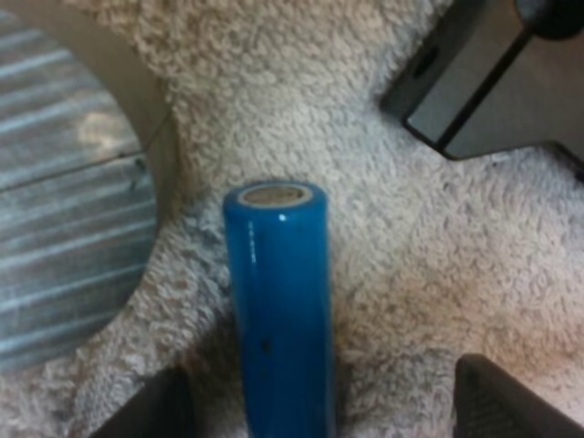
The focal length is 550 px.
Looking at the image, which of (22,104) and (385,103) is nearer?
(22,104)

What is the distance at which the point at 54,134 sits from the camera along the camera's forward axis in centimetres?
6.7

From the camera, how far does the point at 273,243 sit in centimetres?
8.9

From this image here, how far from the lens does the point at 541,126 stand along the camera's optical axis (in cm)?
9.0

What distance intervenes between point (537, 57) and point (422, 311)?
55 millimetres

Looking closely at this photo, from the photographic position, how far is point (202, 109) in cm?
9.6

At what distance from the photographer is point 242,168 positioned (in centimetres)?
10.1

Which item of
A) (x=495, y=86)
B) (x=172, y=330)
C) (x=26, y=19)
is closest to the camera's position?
(x=26, y=19)

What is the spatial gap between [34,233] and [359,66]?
0.192 feet

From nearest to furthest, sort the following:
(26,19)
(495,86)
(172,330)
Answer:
(26,19) → (495,86) → (172,330)

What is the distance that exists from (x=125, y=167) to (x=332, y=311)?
59mm

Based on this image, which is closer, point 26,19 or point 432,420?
point 26,19

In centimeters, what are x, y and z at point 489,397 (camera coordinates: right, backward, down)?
(2.9, -8.7, 2.6)

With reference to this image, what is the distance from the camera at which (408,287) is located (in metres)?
0.12

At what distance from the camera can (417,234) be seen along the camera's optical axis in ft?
0.36

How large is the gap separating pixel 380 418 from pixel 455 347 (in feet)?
0.08

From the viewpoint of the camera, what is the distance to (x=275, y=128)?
9.9 centimetres

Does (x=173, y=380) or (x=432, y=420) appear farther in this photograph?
(x=432, y=420)

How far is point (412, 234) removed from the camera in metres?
0.11

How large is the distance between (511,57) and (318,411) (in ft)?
0.23

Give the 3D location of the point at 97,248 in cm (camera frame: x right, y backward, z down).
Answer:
(-2.7, -7.4, 0.3)

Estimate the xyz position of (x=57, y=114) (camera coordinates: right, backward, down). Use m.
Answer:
(-0.029, -0.066, -0.014)

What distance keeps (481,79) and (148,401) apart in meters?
0.07
